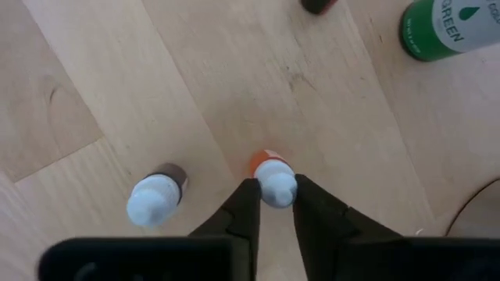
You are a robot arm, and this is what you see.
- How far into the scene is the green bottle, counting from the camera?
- It's 0.110 m away.
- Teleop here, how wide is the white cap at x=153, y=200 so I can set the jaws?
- About 0.016 m across.
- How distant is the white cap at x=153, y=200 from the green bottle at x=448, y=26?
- Around 0.141 m.
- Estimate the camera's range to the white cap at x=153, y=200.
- About 0.087 m from the camera.
